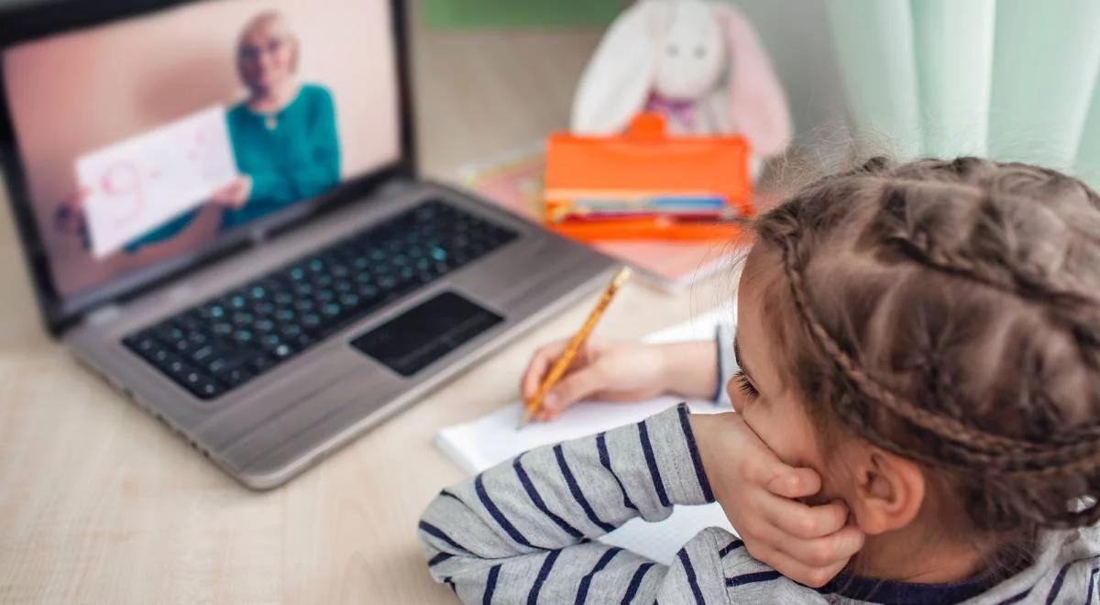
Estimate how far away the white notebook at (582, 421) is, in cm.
65.4
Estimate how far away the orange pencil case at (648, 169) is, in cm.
91.5
